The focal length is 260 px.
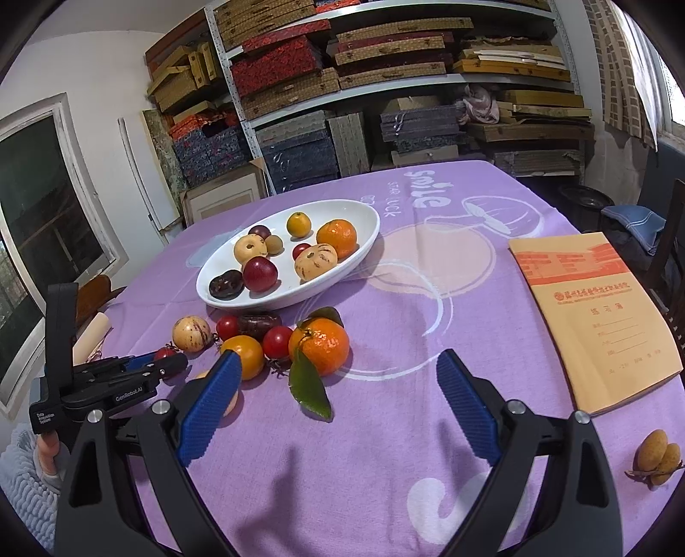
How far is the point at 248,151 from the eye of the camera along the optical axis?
1359 mm

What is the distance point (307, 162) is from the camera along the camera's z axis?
4.359ft

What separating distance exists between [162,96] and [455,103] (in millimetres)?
1808

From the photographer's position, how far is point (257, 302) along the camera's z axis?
23.5 centimetres

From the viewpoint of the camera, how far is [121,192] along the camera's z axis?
1.067 m

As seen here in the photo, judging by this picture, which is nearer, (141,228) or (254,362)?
(254,362)

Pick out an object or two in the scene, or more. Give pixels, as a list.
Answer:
- orange notebook [595,317]

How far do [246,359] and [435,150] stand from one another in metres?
1.319

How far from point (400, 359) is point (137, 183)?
1.725 m

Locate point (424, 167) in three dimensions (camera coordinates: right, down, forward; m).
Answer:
(0.218, -0.290, 0.597)

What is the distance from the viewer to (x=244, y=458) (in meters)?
0.151

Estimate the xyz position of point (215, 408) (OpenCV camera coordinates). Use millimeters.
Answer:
(-47, 48, 83)

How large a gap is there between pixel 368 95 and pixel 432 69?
38.4 centimetres

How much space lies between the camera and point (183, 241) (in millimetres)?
660

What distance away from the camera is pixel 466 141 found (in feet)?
3.646

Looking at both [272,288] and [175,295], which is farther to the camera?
[175,295]

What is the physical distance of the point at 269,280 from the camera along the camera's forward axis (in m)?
0.288
